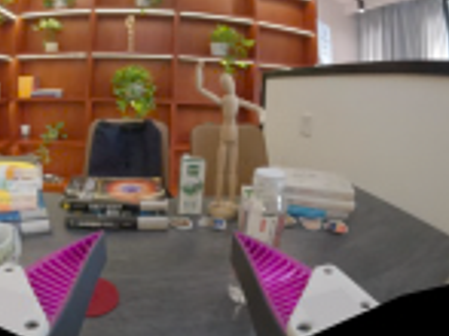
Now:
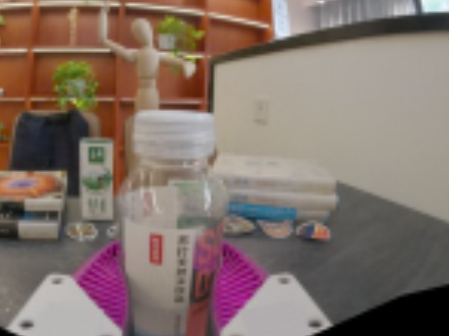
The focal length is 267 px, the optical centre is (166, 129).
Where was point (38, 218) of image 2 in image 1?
[151, 215]
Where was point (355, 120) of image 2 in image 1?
[378, 141]
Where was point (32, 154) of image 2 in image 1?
[108, 157]
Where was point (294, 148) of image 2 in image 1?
[331, 159]
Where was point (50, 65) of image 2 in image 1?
[108, 69]
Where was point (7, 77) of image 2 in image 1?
[66, 79]
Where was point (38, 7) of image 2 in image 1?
[95, 14]
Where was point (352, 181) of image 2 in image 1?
[373, 190]
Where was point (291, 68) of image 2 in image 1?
[332, 92]
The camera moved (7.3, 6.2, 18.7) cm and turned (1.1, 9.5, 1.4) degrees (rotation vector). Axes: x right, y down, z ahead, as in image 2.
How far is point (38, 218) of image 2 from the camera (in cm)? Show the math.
Same point in image 1: (151, 215)
Lens distortion: too large to triangulate
Depth ≈ 34.8 cm
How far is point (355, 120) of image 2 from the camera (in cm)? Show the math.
Same point in image 1: (378, 141)
Lens distortion: too large to triangulate
Depth ≈ 57.6 cm
